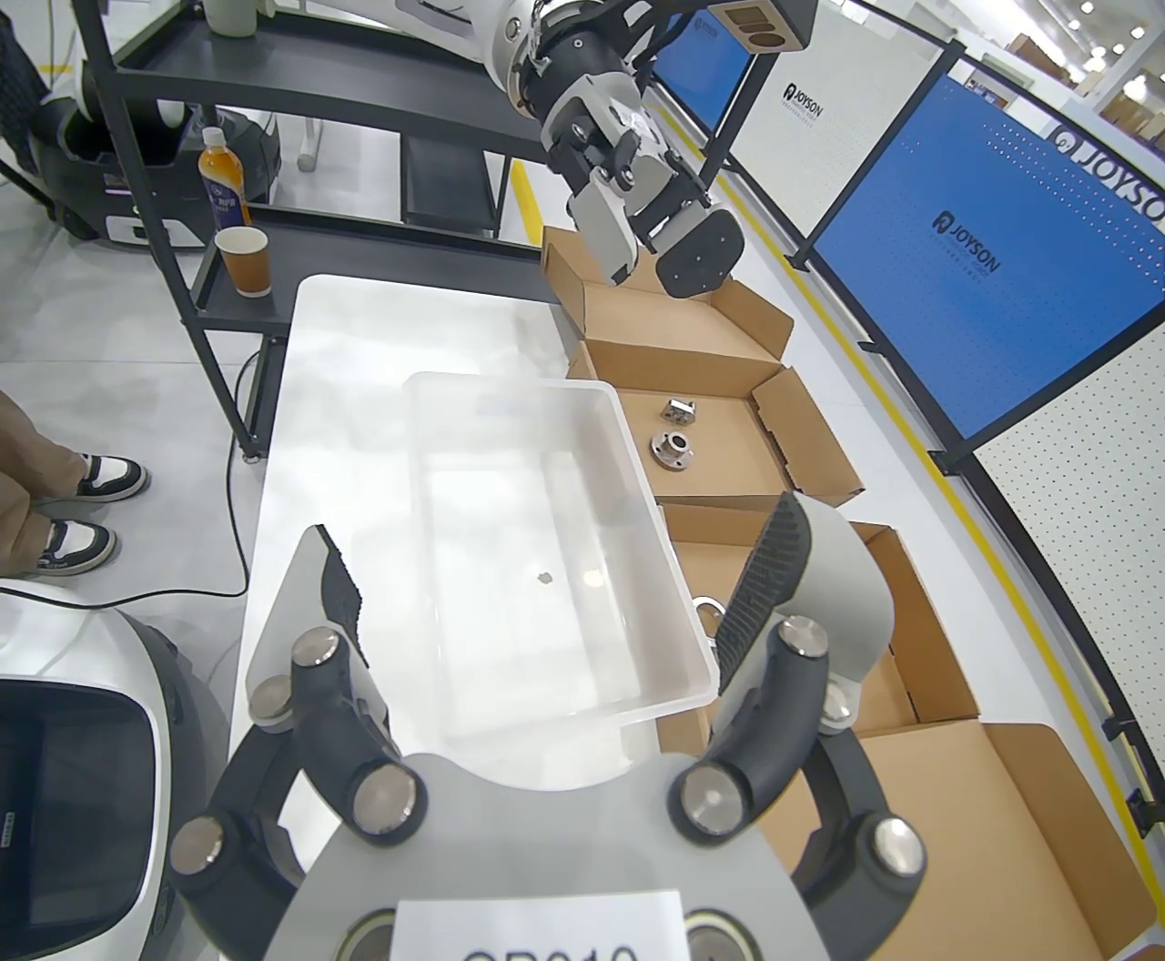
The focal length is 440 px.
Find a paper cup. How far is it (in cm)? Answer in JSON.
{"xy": [240, 245], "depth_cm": 65.3}
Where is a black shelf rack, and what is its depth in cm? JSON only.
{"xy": [305, 65], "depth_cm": 57.8}
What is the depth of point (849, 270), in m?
2.158
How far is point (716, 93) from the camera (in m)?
2.546
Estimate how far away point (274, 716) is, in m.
0.073
